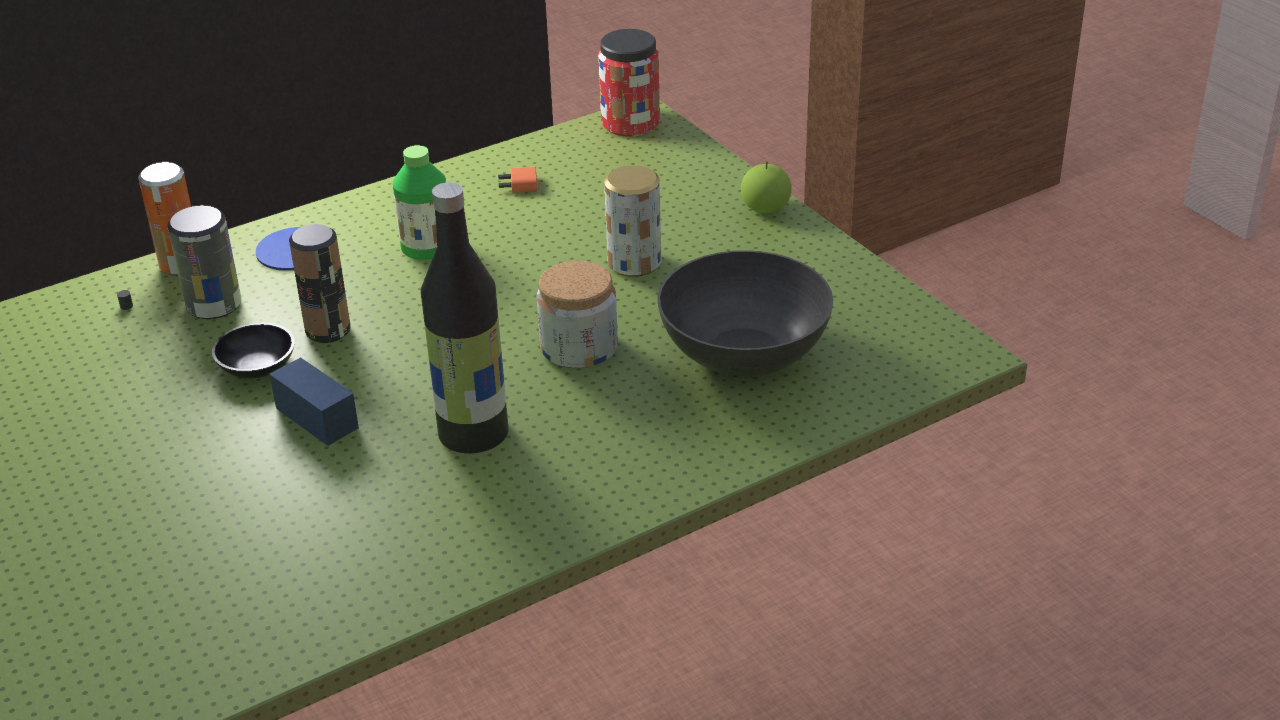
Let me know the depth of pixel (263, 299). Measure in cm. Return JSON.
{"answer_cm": 204}

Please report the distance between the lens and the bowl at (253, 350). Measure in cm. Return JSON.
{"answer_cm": 194}

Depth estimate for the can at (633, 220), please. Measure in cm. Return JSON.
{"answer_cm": 200}

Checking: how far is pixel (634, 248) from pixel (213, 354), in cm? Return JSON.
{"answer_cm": 51}

